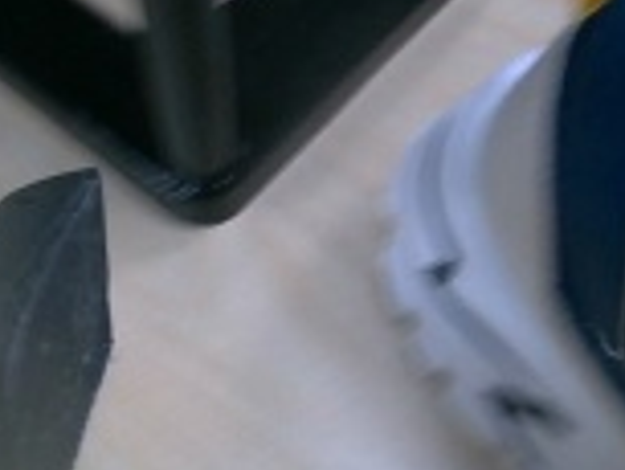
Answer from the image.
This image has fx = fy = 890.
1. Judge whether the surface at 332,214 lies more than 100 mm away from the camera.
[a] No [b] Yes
b
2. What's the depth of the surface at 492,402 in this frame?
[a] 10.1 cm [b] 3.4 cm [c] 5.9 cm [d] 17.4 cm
d
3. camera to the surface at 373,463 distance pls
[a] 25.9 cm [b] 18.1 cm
b
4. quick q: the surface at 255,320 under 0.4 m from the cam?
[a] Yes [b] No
a
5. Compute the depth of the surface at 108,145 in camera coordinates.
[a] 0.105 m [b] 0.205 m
b
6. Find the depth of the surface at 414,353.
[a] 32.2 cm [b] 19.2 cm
b
